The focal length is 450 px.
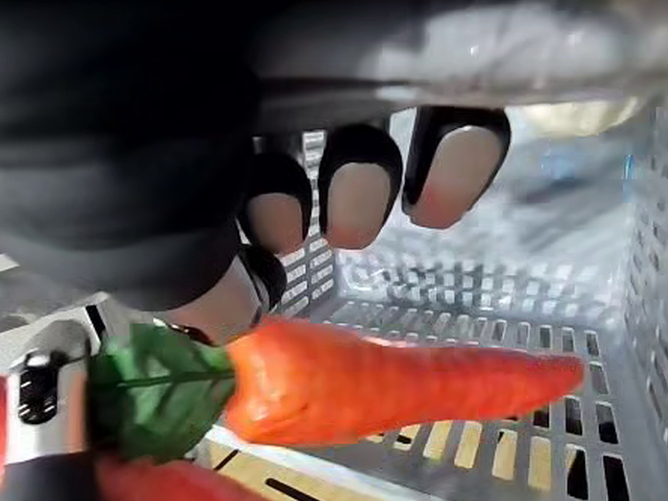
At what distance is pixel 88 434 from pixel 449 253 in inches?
12.66

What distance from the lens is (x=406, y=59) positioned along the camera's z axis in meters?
0.064

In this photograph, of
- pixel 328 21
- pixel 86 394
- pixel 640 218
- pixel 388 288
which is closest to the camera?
pixel 328 21

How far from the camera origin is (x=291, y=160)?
0.102 m

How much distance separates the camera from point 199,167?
0.059 metres

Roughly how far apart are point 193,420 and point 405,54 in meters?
0.130

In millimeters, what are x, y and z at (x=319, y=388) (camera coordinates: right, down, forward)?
(-5, 46, 150)

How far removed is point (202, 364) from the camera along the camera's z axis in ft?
0.484

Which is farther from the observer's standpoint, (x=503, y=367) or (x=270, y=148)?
(x=503, y=367)

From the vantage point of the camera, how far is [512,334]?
1.165 feet

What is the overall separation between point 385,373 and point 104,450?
9.8cm

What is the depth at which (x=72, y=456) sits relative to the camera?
0.118 meters

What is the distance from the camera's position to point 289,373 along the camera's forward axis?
0.483 ft

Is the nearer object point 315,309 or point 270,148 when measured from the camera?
point 270,148

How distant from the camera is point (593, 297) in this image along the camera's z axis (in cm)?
35.3

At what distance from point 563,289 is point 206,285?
0.342 meters

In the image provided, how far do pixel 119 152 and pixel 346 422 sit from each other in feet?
0.432

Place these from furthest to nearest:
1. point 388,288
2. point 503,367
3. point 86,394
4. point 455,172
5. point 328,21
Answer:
point 388,288 → point 503,367 → point 86,394 → point 455,172 → point 328,21

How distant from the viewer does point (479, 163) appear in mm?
93

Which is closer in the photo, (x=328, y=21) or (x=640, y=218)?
(x=328, y=21)

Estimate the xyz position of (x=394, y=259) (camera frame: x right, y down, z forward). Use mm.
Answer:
(53, 8, 415)

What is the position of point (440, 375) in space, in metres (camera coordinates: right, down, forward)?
(0.041, 0.049, 0.183)

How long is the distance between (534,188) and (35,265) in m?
0.342
